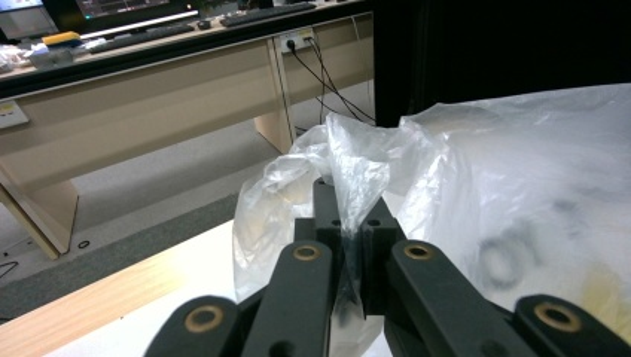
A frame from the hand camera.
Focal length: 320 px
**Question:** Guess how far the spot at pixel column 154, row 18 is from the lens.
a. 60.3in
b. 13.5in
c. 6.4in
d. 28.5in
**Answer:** a

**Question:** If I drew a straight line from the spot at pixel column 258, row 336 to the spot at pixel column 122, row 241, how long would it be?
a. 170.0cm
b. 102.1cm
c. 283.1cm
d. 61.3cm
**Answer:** a

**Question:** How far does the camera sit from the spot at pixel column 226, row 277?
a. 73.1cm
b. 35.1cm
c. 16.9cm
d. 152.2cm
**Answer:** b

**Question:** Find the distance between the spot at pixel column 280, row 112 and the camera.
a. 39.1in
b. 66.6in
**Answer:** b

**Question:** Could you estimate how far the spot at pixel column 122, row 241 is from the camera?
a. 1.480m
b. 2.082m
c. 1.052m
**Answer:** a

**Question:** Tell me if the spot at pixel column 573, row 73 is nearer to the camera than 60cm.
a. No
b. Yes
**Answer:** a

